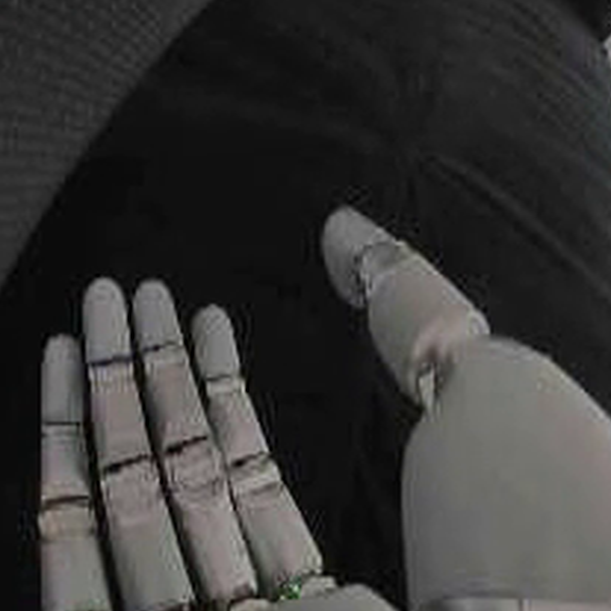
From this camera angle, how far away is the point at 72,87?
232mm

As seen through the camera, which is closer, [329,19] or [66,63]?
[66,63]

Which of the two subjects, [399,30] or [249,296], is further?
[399,30]

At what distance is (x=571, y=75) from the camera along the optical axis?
1.466 metres

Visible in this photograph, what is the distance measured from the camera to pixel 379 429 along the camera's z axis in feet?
2.058

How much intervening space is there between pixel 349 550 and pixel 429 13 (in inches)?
51.39

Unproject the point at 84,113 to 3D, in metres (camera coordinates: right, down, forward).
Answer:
(-0.163, -0.116, 0.261)

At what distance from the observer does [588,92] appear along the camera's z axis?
1.481 metres

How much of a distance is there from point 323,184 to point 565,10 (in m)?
2.240

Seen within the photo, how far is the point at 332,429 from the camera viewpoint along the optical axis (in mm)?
605

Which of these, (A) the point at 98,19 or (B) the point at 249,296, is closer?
(A) the point at 98,19

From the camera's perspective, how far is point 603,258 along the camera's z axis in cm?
103.8

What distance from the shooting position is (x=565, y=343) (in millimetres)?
844

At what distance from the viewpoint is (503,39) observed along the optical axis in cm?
130.9

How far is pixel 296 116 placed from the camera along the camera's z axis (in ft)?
2.691

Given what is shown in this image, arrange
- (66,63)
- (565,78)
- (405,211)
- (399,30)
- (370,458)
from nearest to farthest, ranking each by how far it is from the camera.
(66,63) < (370,458) < (405,211) < (399,30) < (565,78)

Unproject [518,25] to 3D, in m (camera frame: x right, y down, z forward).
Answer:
(0.888, -1.001, 1.428)

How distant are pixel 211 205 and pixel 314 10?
0.613m

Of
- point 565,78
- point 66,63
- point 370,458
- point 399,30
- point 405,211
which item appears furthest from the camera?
point 565,78

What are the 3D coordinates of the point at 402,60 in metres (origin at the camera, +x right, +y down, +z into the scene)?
(0.260, -0.552, 1.018)

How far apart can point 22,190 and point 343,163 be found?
67.0 centimetres

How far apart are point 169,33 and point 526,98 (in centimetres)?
129.4

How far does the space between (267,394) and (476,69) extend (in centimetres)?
108.8
